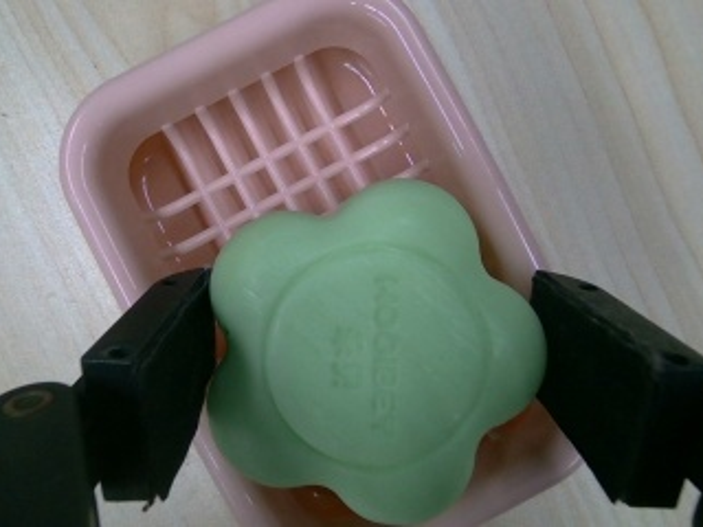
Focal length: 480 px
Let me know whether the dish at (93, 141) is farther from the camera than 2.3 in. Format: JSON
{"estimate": true}
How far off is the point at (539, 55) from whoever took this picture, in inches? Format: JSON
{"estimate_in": 5.4}
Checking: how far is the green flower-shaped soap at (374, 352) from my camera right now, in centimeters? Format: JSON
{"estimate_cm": 8.2}
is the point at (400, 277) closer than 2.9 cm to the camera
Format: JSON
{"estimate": false}
